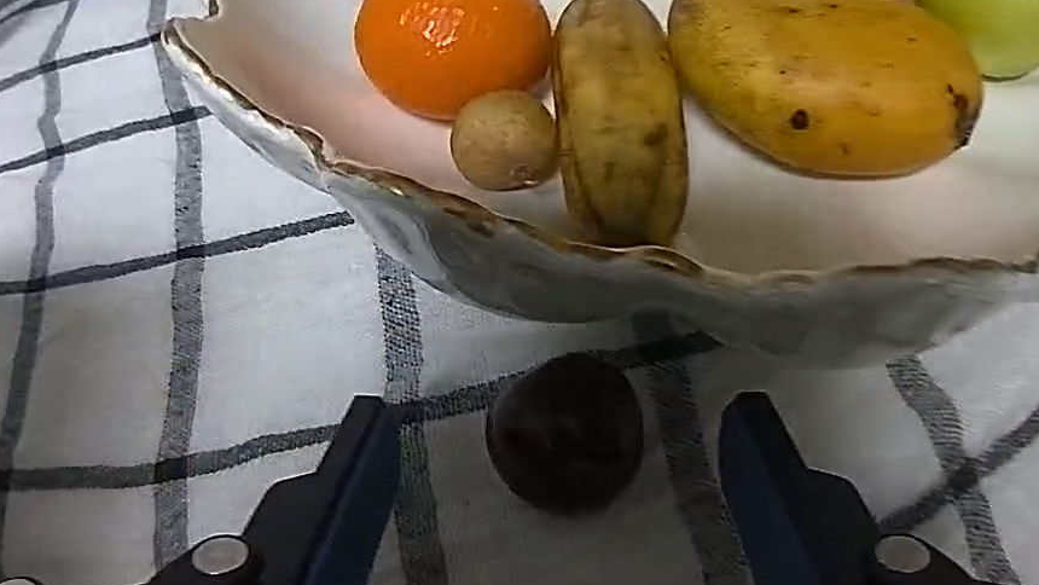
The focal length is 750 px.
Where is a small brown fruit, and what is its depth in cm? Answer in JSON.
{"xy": [503, 140], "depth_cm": 15.8}
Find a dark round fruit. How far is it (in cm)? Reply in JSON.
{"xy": [569, 433], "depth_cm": 12.5}
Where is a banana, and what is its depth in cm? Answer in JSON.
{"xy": [619, 119], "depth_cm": 15.2}
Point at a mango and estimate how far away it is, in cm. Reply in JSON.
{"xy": [828, 75], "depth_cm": 14.8}
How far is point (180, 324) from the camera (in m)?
0.168
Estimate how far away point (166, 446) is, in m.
0.146
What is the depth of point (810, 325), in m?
0.092
